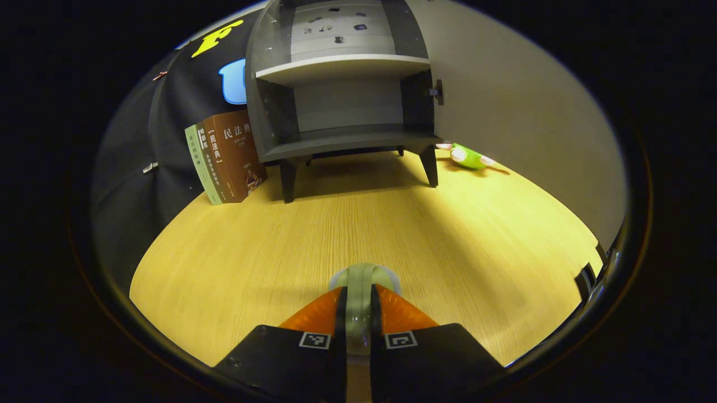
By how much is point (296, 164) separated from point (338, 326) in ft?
1.126

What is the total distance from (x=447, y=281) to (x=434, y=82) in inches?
14.54

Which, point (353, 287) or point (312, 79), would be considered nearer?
point (353, 287)

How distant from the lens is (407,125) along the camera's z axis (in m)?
0.456

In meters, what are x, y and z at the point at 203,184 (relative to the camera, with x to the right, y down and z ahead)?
(-0.456, -0.064, 0.384)

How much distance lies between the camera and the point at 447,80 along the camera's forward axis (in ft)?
0.657

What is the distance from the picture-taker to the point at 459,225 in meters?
0.265

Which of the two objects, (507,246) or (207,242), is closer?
(507,246)

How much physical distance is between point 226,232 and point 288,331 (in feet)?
1.141

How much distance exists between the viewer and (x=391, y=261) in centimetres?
22.5

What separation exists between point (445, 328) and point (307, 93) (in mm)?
658

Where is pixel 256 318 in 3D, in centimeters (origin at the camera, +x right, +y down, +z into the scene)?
(-12.4, 16.1, 15.2)

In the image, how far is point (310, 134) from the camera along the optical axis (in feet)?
1.501

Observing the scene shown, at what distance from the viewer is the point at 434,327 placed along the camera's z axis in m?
0.063

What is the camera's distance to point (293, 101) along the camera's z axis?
1.517ft

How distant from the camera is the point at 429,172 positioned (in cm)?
36.3

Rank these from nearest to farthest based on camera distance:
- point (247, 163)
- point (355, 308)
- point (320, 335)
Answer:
point (320, 335) < point (355, 308) < point (247, 163)

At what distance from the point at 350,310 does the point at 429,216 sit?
9.49 inches

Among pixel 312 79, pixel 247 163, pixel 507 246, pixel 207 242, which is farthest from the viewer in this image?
pixel 247 163

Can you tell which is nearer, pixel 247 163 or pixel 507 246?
pixel 507 246

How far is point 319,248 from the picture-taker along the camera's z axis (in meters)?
0.258

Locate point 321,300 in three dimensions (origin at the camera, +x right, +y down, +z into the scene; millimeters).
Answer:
(-25, 79, 110)

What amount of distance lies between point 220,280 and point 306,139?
0.365m
